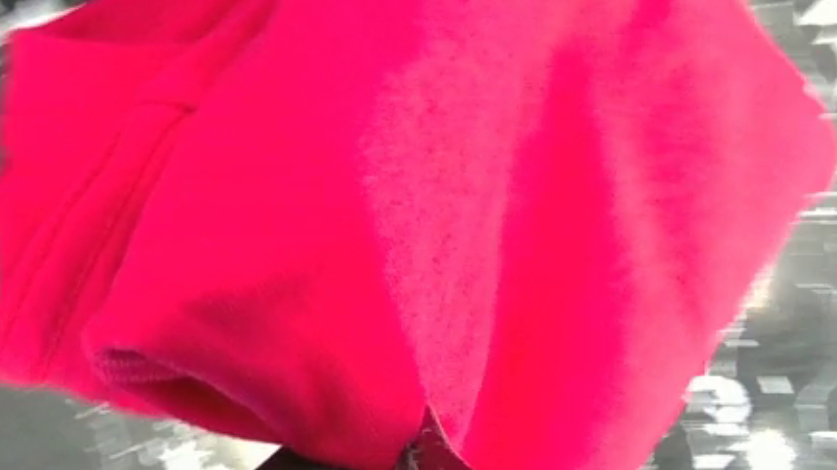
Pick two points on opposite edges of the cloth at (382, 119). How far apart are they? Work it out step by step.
Physical size: about 21.7 cm
Opposite edges: (51, 24), (783, 236)
Apparent size = sqrt((783 - 51)^2 + (236 - 24)^2) = 762 px
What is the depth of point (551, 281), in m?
0.18
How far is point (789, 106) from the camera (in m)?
0.23
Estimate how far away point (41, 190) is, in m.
0.19
